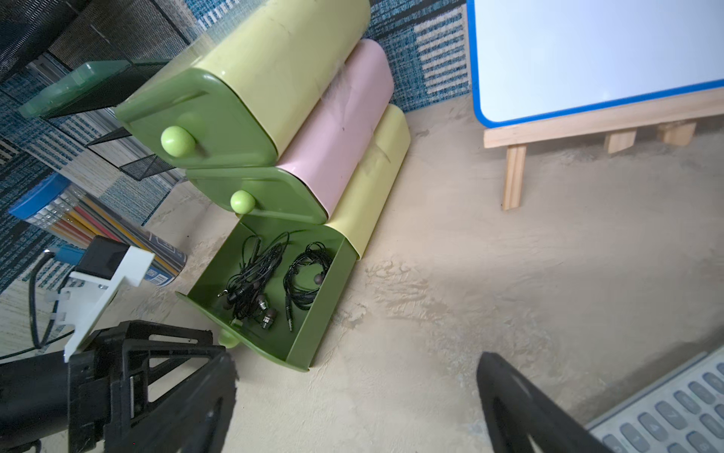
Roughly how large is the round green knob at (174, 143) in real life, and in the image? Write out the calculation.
Physical size ≈ 2.4 cm
Edges: (166, 152), (187, 131)
Size in pixels = √((187 - 166)² + (152 - 131)²) = 30 px
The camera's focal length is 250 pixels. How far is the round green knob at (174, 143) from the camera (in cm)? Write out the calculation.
Depth = focal length · physical size / size in pixels = 250 · 2.4 / 30 = 20.0 cm
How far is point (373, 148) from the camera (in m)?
0.299
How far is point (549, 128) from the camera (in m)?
0.204
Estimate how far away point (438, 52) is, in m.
0.423
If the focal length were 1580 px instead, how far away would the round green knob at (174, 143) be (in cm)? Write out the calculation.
Depth = focal length · physical size / size in pixels = 1580 · 2.4 / 30 = 126.4 cm
